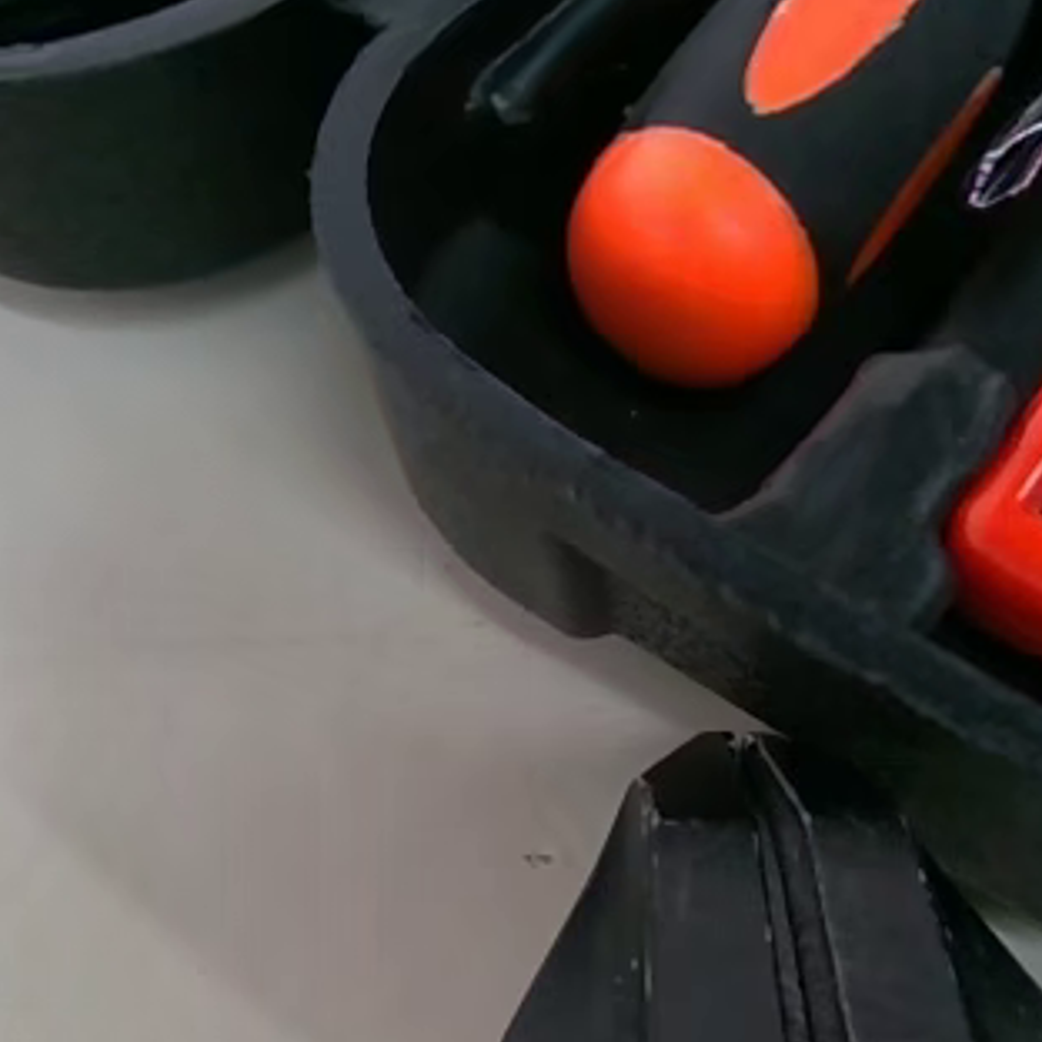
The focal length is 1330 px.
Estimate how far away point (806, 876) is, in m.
0.075
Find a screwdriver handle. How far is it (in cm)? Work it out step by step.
Position in the image: (736, 178)
Edges: (696, 31), (920, 195)
Apparent size = sqrt((920 - 696)**2 + (195 - 31)**2) = 278 px
Actual size ~ 2.2 cm
Depth = focal length * actual size / apparent size = 1330 * 2.2 / 278 = 10.5 cm
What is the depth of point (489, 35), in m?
0.102
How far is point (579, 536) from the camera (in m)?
0.087
